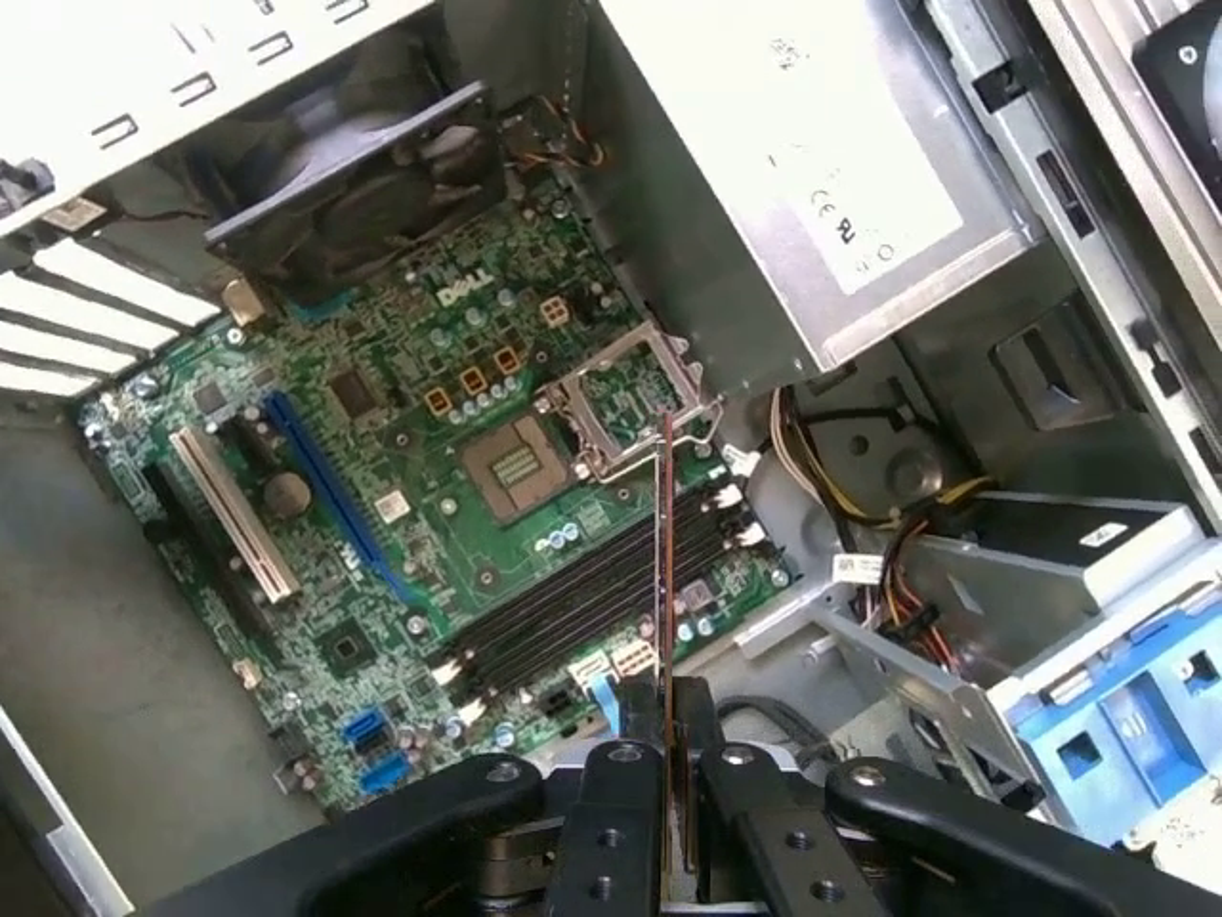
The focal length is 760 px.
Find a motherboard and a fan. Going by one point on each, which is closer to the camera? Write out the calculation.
Motherboard: at (405, 535), depth ≈ 34.9 cm
Fan: at (354, 163), depth ≈ 20.8 cm
Compare the depths: 20.8 < 34.9
Closer: fan
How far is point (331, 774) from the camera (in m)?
0.34
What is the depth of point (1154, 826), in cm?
22.7
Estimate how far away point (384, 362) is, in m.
0.35
